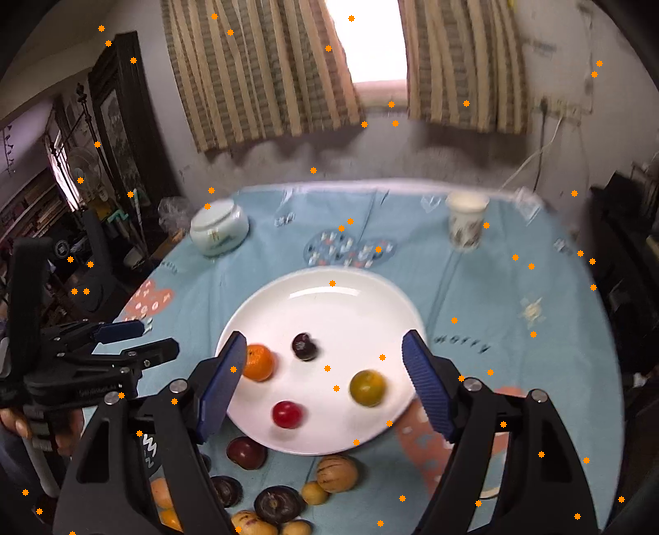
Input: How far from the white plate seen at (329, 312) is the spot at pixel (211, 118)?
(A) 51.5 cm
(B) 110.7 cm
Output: (B)
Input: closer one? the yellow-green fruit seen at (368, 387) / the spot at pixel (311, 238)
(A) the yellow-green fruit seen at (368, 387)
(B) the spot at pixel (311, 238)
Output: (A)
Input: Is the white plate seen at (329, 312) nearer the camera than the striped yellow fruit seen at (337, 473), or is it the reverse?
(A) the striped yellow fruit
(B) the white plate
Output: (A)
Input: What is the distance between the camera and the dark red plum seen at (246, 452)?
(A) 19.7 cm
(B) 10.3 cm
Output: (A)
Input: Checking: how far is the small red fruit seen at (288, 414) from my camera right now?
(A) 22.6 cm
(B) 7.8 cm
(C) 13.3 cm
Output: (A)
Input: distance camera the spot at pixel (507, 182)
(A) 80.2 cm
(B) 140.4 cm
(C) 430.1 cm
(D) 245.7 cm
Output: (A)
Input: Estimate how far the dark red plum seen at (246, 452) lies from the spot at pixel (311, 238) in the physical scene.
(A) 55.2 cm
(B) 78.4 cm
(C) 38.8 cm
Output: (C)
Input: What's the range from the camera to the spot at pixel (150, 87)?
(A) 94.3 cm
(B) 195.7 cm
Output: (A)
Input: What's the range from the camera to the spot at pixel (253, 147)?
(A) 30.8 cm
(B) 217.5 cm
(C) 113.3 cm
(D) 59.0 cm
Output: (C)
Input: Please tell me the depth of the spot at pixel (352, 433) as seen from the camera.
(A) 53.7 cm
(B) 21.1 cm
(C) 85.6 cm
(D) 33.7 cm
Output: (B)
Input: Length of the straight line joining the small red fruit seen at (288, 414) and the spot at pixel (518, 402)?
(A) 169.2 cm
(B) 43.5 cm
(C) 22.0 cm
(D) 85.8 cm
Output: (C)
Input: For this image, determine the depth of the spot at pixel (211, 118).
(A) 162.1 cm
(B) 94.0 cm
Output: (B)
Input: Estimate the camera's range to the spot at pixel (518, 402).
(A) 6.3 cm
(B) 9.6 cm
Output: (A)
